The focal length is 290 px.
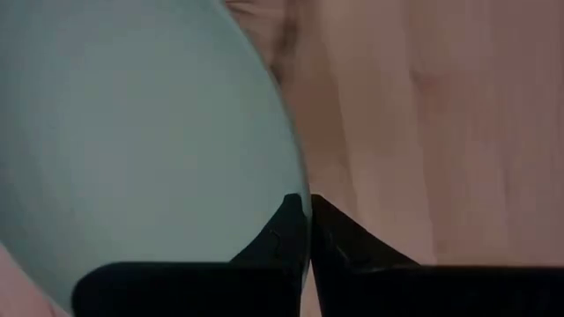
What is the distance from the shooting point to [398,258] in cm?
6.2

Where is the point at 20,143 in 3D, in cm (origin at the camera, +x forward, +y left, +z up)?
(15.8, 14.7, 1.0)

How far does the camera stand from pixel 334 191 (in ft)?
0.640

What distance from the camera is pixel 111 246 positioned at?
6.51 inches

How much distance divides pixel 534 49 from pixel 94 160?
255 millimetres

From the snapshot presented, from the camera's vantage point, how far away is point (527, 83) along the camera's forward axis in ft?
0.542

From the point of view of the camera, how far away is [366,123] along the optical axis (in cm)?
18.2

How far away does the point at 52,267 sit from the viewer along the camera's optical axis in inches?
6.62

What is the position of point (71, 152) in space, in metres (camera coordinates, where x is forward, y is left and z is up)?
(0.158, 0.118, 0.005)

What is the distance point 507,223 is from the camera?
185mm

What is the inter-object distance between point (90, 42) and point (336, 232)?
142 millimetres

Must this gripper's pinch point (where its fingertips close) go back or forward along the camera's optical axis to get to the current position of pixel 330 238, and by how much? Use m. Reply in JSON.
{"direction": "back", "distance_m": 0.037}

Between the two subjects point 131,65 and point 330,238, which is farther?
point 131,65

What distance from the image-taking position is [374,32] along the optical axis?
169mm

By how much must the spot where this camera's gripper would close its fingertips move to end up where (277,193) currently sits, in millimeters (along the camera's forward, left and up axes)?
(9, 13, 6)

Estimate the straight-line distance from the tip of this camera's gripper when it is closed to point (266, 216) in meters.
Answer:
0.023

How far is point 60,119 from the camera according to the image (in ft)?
0.500

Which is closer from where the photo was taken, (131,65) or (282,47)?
(131,65)

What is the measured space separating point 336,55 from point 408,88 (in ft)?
0.159

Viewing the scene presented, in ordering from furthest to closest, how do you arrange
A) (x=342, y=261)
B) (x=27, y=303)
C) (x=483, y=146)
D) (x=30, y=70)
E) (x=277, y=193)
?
(x=27, y=303), (x=483, y=146), (x=30, y=70), (x=277, y=193), (x=342, y=261)

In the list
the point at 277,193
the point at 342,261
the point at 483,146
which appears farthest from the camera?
the point at 483,146

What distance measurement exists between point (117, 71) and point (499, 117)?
21.4cm

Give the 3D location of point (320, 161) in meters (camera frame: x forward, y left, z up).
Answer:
(0.191, -0.024, 0.000)

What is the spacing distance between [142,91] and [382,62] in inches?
5.33

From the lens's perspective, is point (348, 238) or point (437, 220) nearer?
point (348, 238)

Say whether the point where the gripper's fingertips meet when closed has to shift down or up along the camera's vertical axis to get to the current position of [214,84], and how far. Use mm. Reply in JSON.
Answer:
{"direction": "up", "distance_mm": 51}

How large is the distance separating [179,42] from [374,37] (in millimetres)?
113
